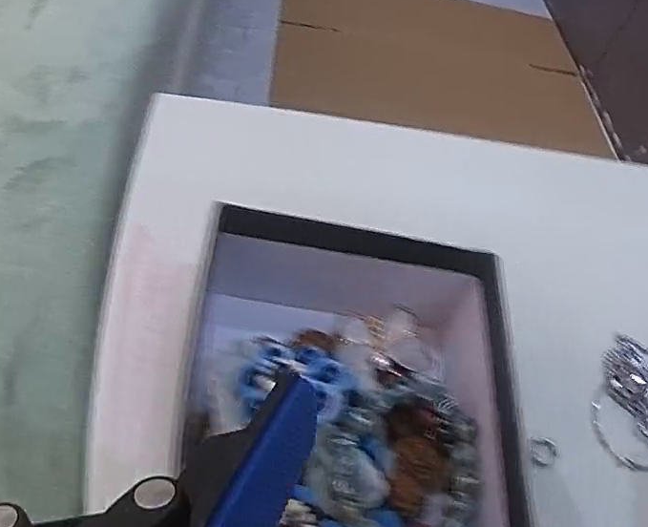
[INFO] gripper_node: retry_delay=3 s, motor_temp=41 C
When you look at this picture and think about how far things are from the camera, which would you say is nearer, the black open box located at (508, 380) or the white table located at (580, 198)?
the black open box
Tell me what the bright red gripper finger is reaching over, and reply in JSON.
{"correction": "The gripper finger is blue, not red.", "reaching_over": "an opening filled with a jumble of small, colourful items"}
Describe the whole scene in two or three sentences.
A blue and black gripper reaches over a dark-rimmed opening in a white surface, with a pile of blue, brown and clear jewellery-like pieces inside. A few silvery items lie on the white surface to the right. A pale green area runs down the left side, and a flat brown cardboard-like panel is visible at the top.
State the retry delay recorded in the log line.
The retry delay is 3 s.
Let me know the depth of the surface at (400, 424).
21.0 cm
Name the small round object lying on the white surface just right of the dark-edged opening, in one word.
Ring
